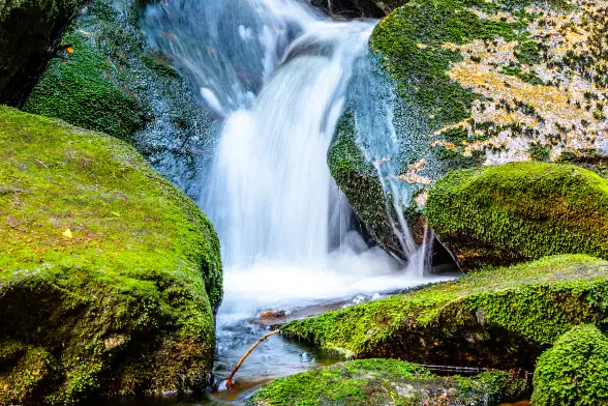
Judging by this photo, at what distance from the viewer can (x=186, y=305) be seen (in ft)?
12.6

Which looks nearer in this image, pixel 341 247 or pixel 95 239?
pixel 95 239

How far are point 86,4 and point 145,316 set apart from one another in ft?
18.7

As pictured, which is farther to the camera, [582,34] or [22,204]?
[582,34]

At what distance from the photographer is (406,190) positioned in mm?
6376

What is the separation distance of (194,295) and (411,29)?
439 cm

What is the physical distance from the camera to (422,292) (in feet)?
16.7

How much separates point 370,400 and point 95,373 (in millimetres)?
1345

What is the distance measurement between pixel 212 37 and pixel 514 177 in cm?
451

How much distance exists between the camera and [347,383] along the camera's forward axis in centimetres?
371

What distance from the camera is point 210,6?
353 inches

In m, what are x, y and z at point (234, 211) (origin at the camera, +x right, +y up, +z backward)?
(-0.72, -0.09, -7.54)

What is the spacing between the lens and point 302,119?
7914mm

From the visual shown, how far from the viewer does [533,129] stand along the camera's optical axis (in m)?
6.78

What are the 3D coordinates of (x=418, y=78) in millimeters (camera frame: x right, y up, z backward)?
(1078, 1183, -6966)

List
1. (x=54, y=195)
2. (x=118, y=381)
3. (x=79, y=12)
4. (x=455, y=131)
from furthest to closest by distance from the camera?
(x=79, y=12) > (x=455, y=131) > (x=54, y=195) > (x=118, y=381)

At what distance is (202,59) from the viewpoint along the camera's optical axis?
27.9 ft

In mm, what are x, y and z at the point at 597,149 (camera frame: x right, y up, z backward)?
(2652, 490, -6835)

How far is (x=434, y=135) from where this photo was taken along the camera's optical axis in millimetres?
6658

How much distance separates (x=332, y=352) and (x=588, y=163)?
3497mm

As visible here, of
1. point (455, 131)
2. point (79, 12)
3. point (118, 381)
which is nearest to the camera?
point (118, 381)

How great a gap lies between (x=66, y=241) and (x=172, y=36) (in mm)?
5159

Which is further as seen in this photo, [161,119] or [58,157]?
[161,119]
